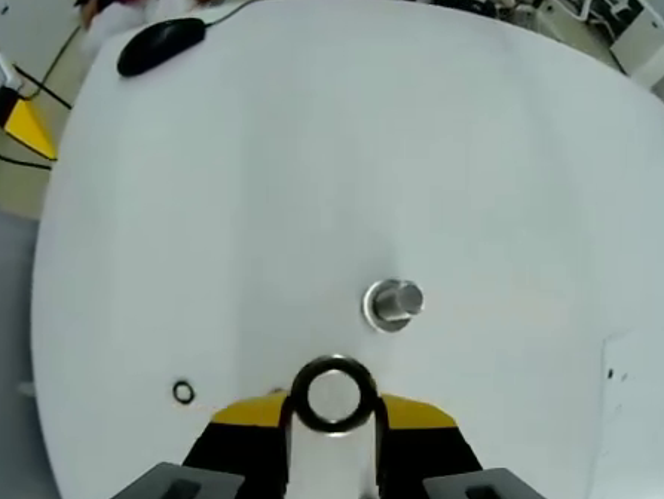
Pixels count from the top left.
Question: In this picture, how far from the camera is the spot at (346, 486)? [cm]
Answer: 18.5 cm

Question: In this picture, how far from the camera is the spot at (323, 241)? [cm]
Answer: 22.9 cm

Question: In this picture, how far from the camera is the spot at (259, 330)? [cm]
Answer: 21.1 cm

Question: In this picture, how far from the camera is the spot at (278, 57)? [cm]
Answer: 27.3 cm

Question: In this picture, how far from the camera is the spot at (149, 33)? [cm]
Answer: 24.2 cm

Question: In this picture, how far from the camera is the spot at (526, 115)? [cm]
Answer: 27.8 cm

